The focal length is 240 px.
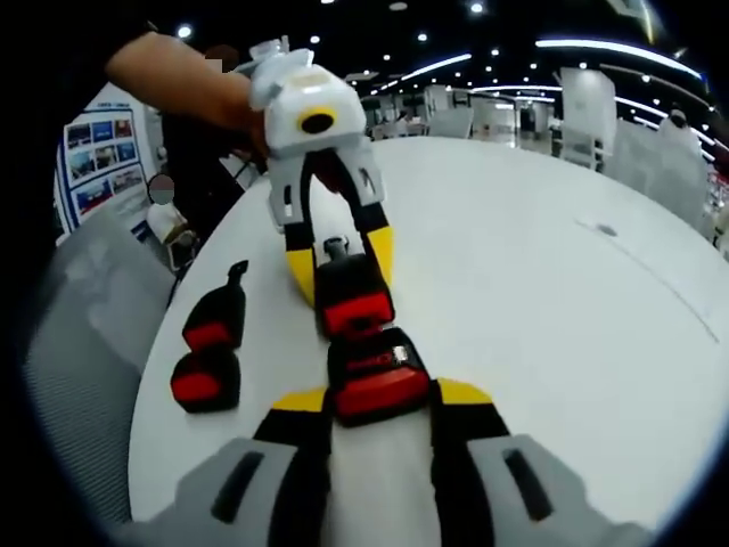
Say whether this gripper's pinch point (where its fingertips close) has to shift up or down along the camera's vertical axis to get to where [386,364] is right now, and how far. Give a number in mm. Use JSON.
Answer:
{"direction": "up", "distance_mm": 23}

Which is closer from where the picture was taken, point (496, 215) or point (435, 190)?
point (496, 215)

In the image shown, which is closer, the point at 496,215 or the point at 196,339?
the point at 196,339

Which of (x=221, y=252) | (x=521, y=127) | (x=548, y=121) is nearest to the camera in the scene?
(x=221, y=252)

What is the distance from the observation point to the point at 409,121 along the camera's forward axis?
4481mm

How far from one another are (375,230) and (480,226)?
0.156 m

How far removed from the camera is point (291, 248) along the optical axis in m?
0.180

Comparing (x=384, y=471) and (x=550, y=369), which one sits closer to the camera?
(x=384, y=471)

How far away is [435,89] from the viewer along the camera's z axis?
4.397 meters

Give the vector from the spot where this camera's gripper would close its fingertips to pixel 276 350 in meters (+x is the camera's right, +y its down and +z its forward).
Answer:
(-0.074, -0.010, 0.038)

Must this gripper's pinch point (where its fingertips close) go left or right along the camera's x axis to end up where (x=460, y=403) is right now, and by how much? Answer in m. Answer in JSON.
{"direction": "right", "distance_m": 0.031}

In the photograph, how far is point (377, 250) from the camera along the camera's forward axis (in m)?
0.190

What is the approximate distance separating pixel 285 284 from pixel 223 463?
0.646ft

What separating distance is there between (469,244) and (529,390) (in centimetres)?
16.8

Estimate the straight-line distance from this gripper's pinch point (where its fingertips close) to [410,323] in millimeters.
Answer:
58

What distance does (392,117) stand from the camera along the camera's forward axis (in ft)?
16.534

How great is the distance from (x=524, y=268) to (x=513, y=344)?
3.72 inches

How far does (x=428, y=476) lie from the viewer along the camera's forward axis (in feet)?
0.276

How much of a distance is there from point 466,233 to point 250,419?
274mm

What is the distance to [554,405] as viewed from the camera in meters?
0.095

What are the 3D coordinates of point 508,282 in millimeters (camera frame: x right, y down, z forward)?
(117, 2, 184)

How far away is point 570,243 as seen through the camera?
21.5cm

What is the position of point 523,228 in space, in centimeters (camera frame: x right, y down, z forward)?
(18.9, -6.4, 25.4)

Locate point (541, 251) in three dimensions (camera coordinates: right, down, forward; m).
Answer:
(0.182, -0.031, 0.212)

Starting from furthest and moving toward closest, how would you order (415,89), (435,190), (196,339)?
(415,89) > (435,190) > (196,339)

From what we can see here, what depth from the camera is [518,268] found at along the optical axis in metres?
0.196

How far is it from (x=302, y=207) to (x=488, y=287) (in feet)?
0.530
